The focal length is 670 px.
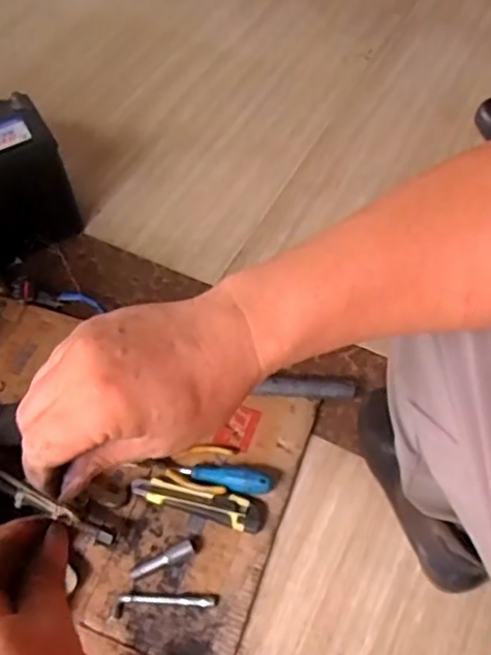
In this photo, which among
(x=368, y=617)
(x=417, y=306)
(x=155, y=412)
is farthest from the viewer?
(x=368, y=617)

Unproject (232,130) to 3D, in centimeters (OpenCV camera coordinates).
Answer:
(-2.4, -35.0, 117.4)

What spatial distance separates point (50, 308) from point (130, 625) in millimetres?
471

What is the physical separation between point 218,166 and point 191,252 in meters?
0.187

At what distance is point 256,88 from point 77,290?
50.9 cm

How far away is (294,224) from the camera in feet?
3.568

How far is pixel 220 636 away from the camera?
73.5cm

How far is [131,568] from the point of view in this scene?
0.772 m

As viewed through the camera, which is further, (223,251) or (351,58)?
(351,58)

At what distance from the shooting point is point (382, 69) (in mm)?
1310

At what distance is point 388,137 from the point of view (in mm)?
1214

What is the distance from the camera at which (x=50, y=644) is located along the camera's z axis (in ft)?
0.870

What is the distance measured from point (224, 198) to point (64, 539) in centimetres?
83.4

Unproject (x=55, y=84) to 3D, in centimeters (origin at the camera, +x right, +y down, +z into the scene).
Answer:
(-38.8, -49.8, 132.2)

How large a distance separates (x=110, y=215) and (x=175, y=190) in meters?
0.119

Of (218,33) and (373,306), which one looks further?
(218,33)

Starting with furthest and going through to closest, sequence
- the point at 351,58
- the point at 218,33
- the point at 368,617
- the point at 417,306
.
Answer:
the point at 218,33 → the point at 351,58 → the point at 368,617 → the point at 417,306

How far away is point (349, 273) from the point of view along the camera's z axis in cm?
32.0

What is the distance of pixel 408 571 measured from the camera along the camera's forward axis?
0.776m

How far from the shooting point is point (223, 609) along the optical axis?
75.0 centimetres

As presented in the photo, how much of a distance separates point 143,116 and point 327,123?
1.311ft

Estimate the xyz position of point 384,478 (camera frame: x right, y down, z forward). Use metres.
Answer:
(0.161, 0.176, 0.799)

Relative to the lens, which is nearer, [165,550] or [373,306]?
[373,306]
